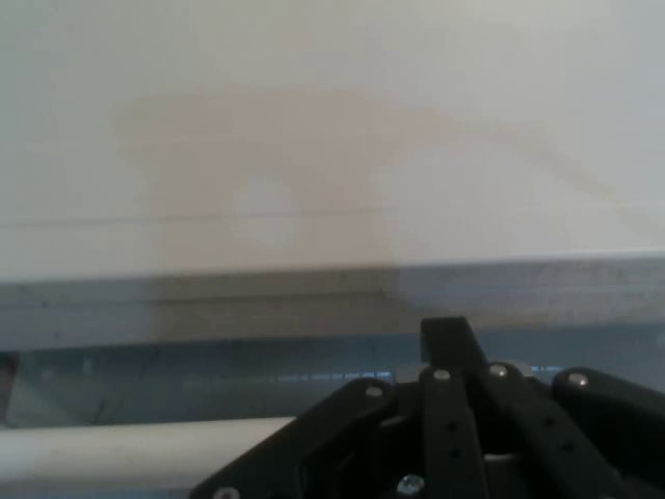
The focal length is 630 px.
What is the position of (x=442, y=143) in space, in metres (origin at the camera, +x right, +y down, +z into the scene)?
(0.039, -0.038, 0.228)

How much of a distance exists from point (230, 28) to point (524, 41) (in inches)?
4.59

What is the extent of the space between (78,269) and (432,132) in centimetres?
13.1

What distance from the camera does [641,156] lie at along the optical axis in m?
0.224

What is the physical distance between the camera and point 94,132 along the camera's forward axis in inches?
9.10

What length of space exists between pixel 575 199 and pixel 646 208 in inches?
0.93

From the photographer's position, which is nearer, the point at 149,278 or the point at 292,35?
the point at 149,278

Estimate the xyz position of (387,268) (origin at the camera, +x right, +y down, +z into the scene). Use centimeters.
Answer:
(1.8, 0.7, 20.7)

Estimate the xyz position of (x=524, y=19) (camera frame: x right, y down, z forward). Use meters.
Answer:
(0.077, -0.092, 0.254)

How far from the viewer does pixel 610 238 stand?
209 millimetres

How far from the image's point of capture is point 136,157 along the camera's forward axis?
0.741 feet

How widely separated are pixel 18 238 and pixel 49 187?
21 millimetres

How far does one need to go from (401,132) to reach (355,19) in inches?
2.29

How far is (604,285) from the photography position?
21.6 centimetres

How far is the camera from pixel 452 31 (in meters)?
0.252

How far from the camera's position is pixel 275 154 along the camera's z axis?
0.226m

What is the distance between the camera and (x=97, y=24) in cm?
25.5

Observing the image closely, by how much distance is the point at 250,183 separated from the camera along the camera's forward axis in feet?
0.724

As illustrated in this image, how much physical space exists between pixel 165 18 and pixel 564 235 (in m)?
0.176
